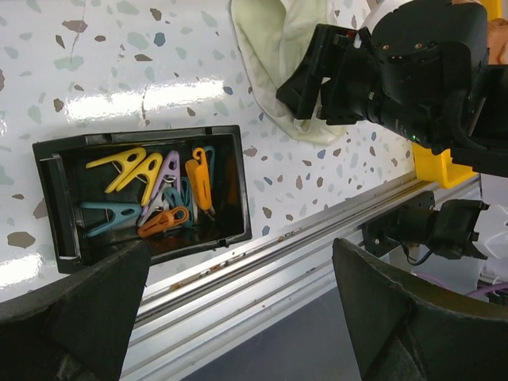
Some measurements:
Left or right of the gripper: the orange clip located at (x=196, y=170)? Left.
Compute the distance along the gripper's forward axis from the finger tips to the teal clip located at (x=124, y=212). 121 millimeters.
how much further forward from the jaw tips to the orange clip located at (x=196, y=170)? 156 millimeters.
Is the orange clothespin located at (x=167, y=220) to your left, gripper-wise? Yes.
